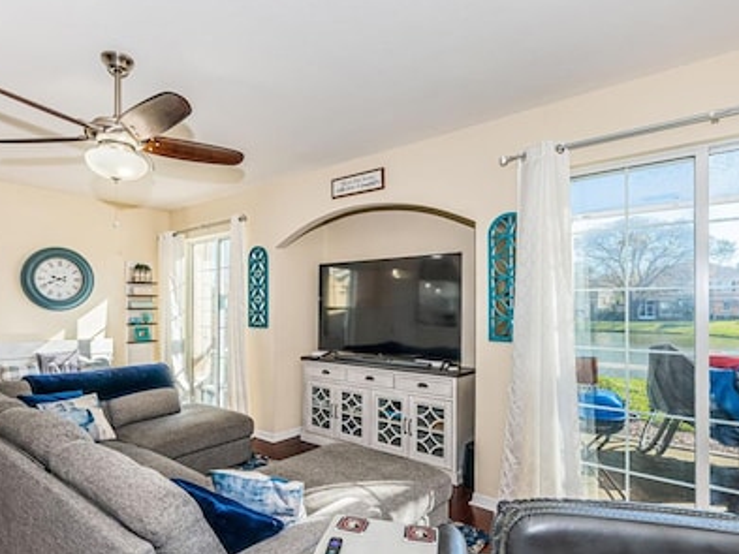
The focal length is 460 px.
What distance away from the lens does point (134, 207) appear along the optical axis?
17.5 feet

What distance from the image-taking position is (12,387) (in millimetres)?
2850

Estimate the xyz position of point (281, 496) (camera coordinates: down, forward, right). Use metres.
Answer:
(0.78, 1.53, -0.32)

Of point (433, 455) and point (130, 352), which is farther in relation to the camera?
point (130, 352)

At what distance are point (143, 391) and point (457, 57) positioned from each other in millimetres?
3166

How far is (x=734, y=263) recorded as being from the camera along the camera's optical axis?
8.01ft

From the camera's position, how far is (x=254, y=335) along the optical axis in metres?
4.63

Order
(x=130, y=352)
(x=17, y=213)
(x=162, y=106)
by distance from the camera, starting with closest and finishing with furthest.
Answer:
1. (x=162, y=106)
2. (x=17, y=213)
3. (x=130, y=352)

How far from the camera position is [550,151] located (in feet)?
9.26

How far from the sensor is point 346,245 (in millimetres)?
4775

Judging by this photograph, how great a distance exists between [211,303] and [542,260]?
3.86 metres

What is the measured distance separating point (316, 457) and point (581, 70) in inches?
98.6

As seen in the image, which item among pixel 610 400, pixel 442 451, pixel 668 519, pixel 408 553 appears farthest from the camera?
pixel 442 451

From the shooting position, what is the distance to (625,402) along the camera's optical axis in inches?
106

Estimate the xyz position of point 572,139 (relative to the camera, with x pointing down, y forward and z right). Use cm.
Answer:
(-79, 288, 117)

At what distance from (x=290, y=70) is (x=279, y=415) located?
3.15 meters

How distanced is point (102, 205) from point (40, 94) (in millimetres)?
2778

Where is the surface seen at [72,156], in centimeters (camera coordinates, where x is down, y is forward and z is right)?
(-98, 369, -247)

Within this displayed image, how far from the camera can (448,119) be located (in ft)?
10.4

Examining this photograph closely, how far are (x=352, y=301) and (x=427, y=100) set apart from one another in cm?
205

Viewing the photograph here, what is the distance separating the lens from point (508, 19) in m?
2.13

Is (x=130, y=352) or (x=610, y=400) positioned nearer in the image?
(x=610, y=400)

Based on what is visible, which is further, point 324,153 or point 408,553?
point 324,153
